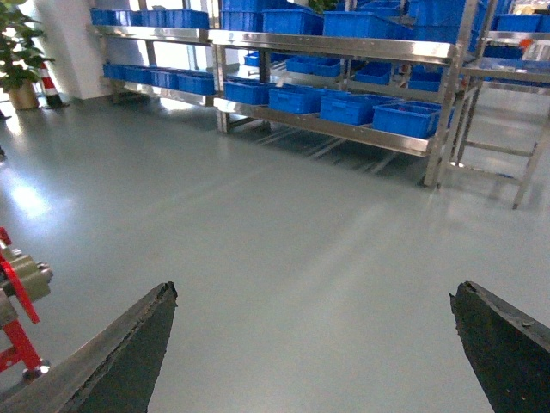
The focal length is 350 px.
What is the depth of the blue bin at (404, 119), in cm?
228.1
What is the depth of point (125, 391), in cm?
7.2
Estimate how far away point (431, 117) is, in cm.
215.7
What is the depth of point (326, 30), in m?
2.26
